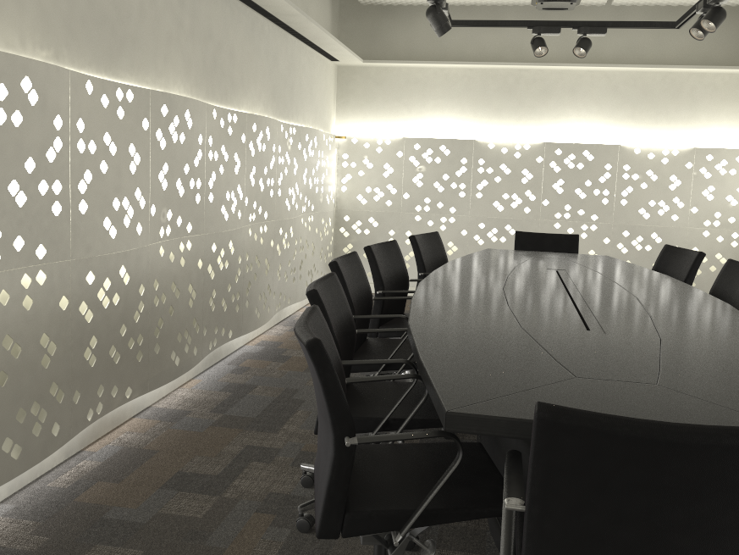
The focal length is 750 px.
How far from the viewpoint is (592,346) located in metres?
2.09

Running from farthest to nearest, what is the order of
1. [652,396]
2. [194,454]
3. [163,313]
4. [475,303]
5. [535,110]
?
1. [535,110]
2. [163,313]
3. [194,454]
4. [475,303]
5. [652,396]

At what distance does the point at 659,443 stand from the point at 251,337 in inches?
153

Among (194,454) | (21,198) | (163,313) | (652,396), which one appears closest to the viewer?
(652,396)

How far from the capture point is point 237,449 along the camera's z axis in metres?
2.97

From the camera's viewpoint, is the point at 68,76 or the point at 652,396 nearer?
the point at 652,396

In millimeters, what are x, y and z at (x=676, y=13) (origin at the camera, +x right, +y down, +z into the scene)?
(2512, -2153, 6111)

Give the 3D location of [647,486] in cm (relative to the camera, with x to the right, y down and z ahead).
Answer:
(44, 33, 119)

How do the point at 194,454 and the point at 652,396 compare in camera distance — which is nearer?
the point at 652,396

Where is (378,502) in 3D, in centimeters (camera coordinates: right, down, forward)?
(2, 50, 169)

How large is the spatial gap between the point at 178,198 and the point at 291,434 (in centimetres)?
121

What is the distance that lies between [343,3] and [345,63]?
577 millimetres

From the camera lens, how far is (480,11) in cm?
638

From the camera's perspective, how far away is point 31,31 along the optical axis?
2.41 metres

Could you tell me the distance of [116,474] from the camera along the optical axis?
8.82 ft

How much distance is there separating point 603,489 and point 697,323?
148 centimetres

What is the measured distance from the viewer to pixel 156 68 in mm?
3276

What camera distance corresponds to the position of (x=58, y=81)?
96.9 inches

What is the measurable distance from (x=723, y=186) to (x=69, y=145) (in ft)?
17.3

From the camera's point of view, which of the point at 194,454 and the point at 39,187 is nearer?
the point at 39,187

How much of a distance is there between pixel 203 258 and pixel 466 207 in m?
3.21

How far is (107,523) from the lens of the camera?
2326 millimetres

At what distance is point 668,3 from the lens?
580 cm
